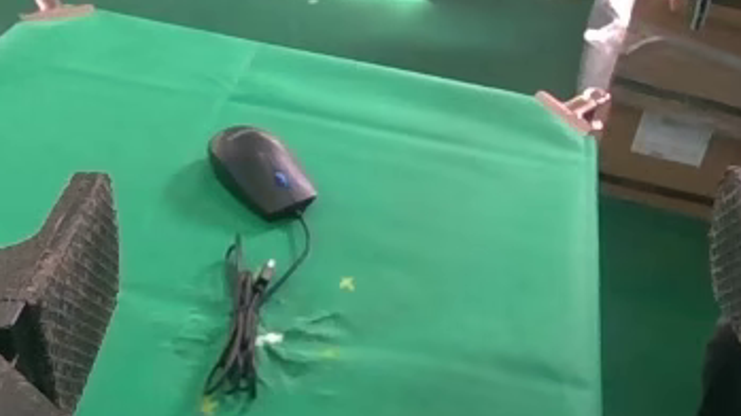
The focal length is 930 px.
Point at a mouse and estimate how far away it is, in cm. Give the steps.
Pixel: (262, 172)
Opposite edges: (234, 194), (288, 149)
Span in pixels = √((288 − 234)² + (194 − 149)²) = 70 px
Real span ≈ 5.9 cm
Depth = focal length × real span ÷ span in pixels = 930 × 5.9 ÷ 70 = 78.4 cm
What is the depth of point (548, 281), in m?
0.69
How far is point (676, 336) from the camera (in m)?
1.67
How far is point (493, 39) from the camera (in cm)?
249.8
